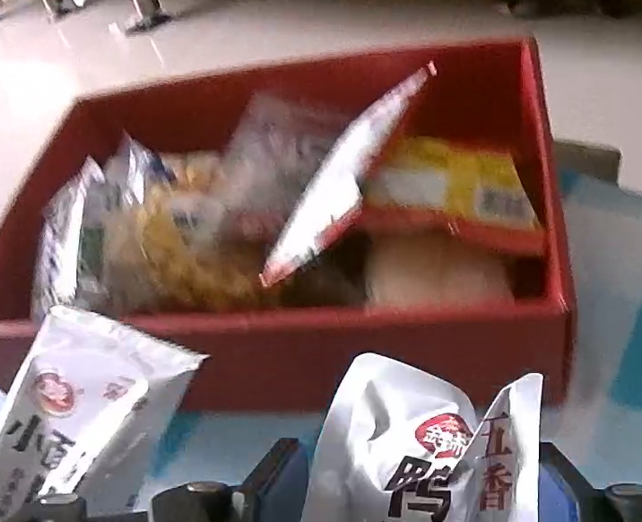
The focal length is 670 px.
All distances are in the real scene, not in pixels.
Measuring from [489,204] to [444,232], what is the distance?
0.069 ft

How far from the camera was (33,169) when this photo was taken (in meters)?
0.36

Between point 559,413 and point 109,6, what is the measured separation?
1.45 m

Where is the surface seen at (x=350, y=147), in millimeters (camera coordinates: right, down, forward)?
(12, -51, 297)

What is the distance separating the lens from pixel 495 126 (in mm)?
363

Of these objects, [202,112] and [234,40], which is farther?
[234,40]

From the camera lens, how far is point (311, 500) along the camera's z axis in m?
0.13

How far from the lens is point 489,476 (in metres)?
0.13

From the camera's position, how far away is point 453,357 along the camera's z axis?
0.771 ft

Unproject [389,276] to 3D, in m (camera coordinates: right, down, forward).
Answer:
(0.027, 0.006, 0.264)

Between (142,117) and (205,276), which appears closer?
(205,276)

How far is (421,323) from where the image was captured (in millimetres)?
225

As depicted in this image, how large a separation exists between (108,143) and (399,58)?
0.19 m

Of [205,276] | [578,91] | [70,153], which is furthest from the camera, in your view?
[578,91]

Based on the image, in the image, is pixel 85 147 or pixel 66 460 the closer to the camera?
pixel 66 460

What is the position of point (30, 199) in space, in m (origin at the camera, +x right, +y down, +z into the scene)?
(-0.165, -0.036, 0.352)

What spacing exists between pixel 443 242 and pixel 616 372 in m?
0.09

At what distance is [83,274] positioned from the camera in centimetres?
28.1

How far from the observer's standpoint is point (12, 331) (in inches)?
10.74

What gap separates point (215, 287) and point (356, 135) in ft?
0.30

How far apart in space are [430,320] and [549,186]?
7.8 cm

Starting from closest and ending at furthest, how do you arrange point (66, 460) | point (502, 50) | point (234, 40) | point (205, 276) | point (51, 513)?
point (51, 513), point (66, 460), point (205, 276), point (502, 50), point (234, 40)

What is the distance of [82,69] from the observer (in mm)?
1237
